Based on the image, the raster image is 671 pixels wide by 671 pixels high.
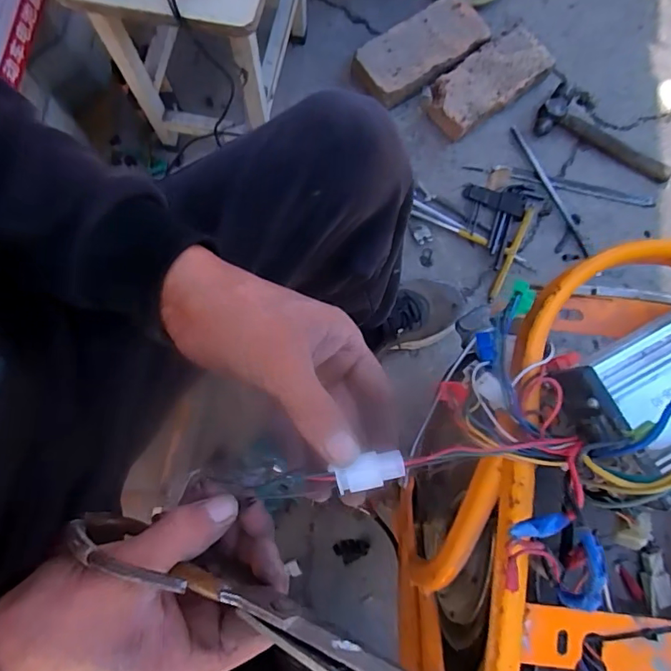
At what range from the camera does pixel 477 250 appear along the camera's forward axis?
83.8 cm

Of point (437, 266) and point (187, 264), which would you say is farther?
point (437, 266)

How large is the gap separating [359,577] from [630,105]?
0.960 metres

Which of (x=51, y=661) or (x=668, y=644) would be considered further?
(x=668, y=644)

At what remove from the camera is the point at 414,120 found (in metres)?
0.881

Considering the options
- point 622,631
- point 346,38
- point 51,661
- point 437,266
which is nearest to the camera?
point 51,661

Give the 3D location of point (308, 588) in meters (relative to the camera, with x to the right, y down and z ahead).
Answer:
(-0.044, 0.385, 0.757)

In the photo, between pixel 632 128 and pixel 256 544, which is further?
pixel 632 128

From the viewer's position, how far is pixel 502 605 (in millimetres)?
260

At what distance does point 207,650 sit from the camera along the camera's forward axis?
8.91 inches

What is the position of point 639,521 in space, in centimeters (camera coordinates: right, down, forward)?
(16.1, 9.8, 27.1)

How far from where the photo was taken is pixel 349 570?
74.1 cm

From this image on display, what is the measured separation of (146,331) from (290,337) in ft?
0.305

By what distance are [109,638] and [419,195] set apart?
0.780m

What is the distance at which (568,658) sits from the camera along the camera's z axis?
0.269 metres

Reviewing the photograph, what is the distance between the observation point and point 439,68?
2.785 ft

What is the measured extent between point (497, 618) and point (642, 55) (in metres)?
1.075

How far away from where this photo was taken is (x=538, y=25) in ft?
3.068

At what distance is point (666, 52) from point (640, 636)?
1.073 meters

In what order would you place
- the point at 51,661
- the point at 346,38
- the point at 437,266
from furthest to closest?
the point at 346,38
the point at 437,266
the point at 51,661

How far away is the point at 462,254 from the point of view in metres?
0.837

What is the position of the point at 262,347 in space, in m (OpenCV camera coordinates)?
(-0.038, 0.006, 0.245)

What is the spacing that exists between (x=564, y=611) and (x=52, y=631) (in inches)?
9.89
